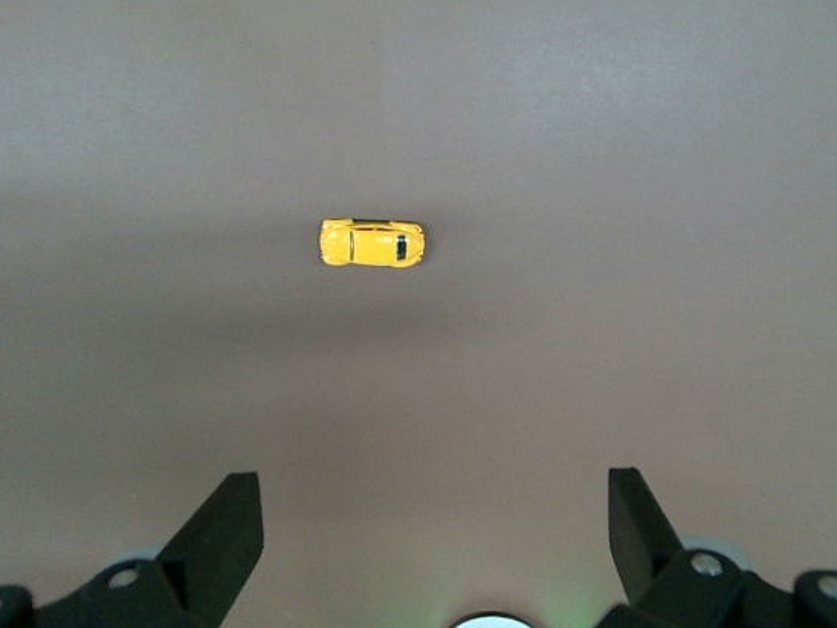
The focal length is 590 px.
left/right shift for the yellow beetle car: 9.3 cm left
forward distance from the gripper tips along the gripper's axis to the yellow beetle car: 42.4 cm
